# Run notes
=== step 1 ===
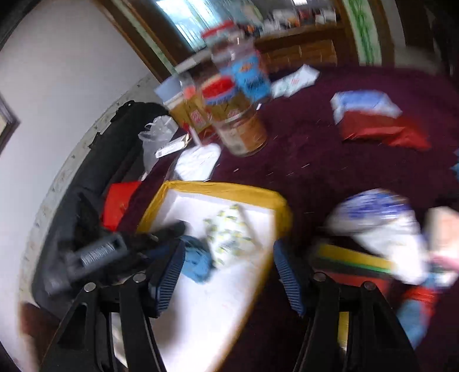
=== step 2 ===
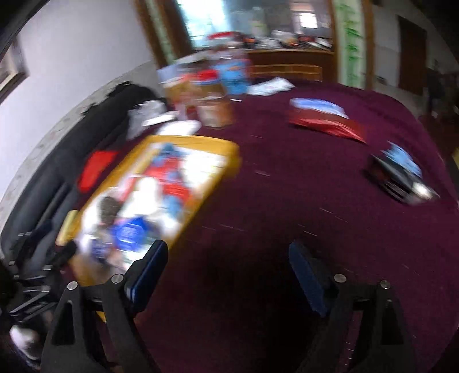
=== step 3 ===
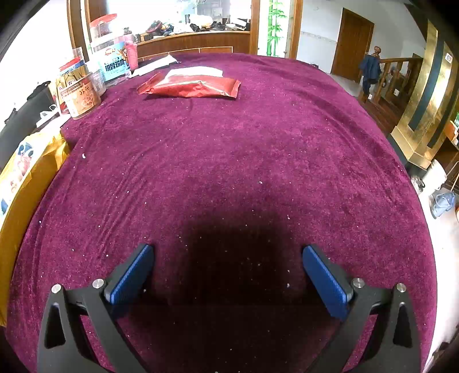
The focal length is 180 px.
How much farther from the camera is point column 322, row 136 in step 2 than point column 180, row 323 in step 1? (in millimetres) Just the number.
126
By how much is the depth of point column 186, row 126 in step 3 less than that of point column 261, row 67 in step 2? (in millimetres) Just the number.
750
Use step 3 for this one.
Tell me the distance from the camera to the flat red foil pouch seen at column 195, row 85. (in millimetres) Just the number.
237
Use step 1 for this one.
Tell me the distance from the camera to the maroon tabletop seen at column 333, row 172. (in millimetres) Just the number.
220
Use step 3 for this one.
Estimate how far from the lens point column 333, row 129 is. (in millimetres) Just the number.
204
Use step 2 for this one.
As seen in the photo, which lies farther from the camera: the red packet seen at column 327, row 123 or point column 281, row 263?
red packet seen at column 327, row 123
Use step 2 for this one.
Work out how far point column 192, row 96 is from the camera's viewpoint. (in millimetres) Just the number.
422
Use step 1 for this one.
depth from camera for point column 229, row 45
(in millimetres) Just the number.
308
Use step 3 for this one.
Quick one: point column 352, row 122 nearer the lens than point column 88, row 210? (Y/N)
N
